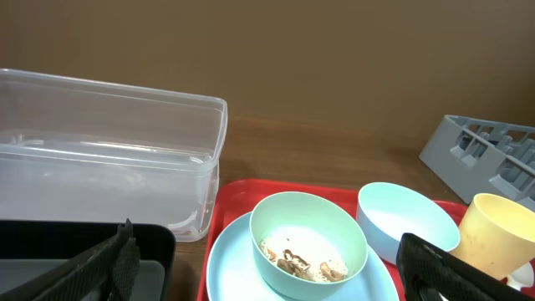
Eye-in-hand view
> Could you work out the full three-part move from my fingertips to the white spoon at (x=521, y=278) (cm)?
It needs 30 centimetres right, 20 centimetres down and 15 centimetres forward.
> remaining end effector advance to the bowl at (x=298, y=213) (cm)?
18 centimetres more.
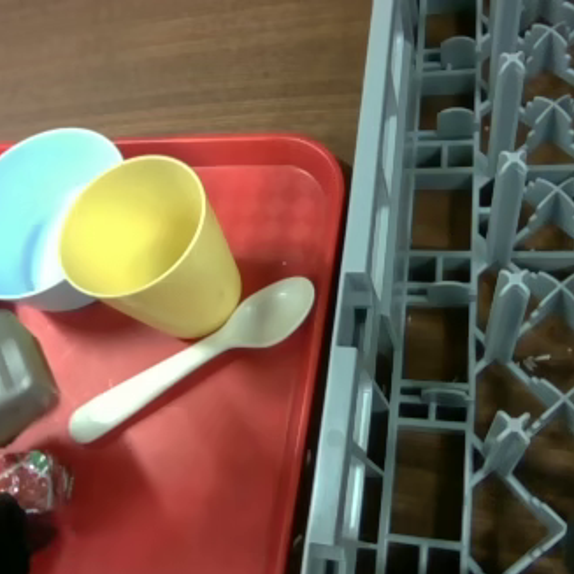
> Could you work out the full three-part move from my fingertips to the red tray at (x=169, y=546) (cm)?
It needs 6 centimetres left, 16 centimetres down and 14 centimetres forward.
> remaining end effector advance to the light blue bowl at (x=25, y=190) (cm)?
30 centimetres more.
